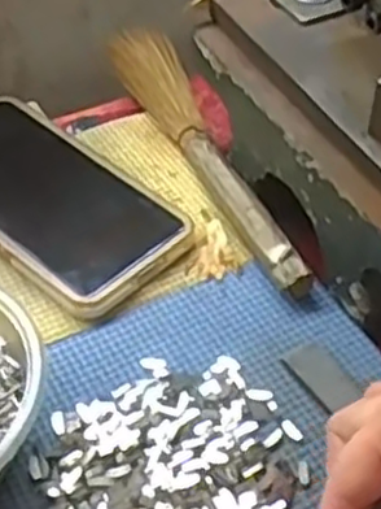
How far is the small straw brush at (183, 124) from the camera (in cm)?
47.6
